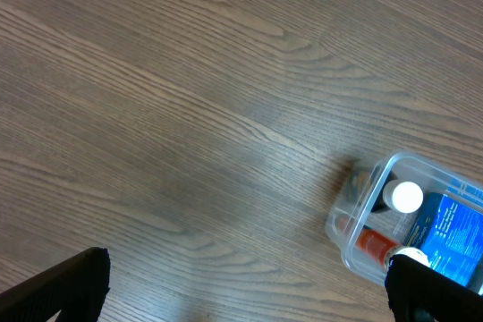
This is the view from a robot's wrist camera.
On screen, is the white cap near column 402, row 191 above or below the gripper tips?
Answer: Above.
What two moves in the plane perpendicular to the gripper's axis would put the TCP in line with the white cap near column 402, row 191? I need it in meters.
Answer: Right by 0.142 meters; down by 0.070 meters.
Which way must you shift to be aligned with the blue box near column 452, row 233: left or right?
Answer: Right.
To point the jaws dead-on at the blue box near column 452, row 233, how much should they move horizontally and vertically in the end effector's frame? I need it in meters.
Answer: Right by 0.253 meters; down by 0.164 meters.
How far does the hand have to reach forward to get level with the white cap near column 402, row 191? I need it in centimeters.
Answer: Roughly 15.7 centimeters.
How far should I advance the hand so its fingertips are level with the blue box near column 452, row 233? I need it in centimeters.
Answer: Roughly 21.1 centimeters.
